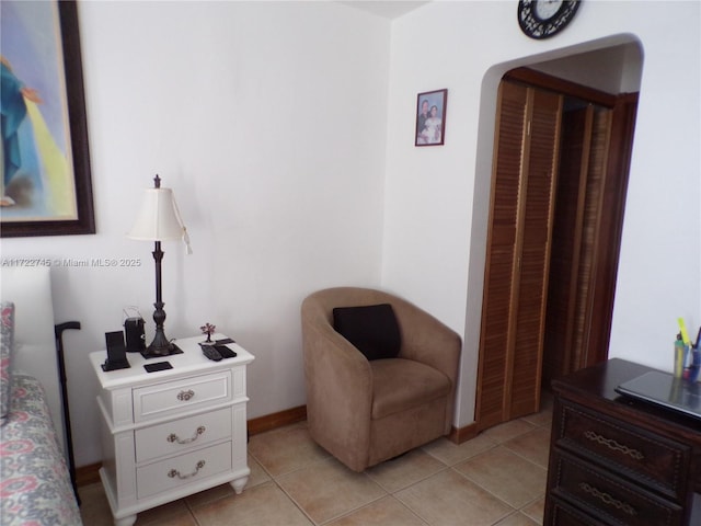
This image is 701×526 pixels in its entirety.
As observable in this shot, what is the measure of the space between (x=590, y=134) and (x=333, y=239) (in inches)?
69.9

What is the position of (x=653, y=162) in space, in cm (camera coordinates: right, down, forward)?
(110, -36, 175)

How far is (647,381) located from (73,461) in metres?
2.32

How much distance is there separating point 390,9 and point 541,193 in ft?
4.38

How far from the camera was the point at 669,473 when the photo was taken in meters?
1.39

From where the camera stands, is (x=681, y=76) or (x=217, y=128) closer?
(x=681, y=76)

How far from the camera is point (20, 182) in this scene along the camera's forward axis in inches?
75.2

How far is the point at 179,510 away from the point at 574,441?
5.30 ft

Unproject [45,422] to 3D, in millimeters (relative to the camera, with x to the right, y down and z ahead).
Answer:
(-1008, 527, 1598)

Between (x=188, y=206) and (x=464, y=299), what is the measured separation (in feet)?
4.81

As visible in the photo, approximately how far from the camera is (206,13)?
224cm

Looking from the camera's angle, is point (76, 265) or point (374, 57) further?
point (374, 57)

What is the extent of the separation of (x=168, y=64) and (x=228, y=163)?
0.51m

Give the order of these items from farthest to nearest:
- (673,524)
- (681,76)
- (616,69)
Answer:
(616,69) → (681,76) → (673,524)

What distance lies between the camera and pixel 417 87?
2.71 metres

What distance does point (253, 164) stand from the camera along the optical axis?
2.49m

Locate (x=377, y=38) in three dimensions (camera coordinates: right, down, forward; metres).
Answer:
(0.16, -1.30, 2.81)

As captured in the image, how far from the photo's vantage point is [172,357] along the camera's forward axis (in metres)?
2.04

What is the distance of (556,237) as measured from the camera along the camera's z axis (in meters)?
3.28

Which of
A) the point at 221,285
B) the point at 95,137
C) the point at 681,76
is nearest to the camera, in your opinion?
the point at 681,76

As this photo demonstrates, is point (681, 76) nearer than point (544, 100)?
Yes

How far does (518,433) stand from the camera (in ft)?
9.14

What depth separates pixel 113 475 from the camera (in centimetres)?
194
